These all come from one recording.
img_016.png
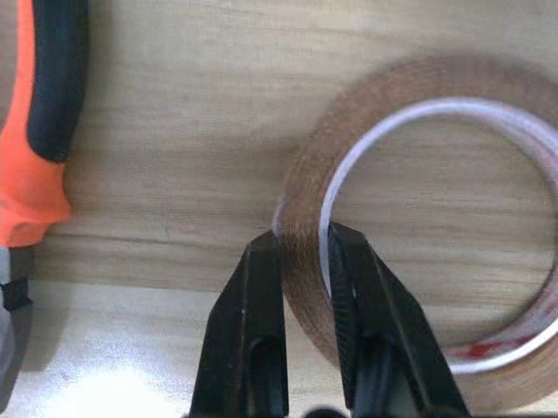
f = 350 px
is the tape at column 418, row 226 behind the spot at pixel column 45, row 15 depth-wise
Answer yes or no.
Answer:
Yes
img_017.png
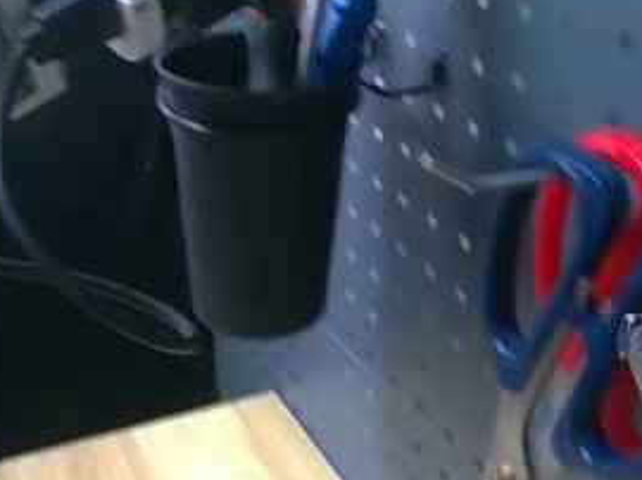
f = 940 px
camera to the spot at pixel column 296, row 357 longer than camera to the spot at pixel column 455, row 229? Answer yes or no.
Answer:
Yes
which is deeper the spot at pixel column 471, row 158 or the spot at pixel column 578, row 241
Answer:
The spot at pixel column 471, row 158 sits farther back.
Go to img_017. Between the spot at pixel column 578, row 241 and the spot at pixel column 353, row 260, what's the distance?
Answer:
Best guess: 24 cm.
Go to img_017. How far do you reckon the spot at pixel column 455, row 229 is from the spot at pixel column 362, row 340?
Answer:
About 13 cm.
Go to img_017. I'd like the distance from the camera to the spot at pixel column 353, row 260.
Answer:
49 cm.
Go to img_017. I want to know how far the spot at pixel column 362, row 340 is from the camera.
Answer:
I'd say 50 cm.
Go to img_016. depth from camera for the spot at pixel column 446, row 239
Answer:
About 11 cm.
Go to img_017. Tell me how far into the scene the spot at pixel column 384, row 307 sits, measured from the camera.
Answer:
Somewhere near 46 cm.
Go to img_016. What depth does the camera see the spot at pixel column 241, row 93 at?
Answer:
Roughly 10 cm from the viewpoint.
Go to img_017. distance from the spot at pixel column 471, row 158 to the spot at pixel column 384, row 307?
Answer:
Somewhere around 12 cm.
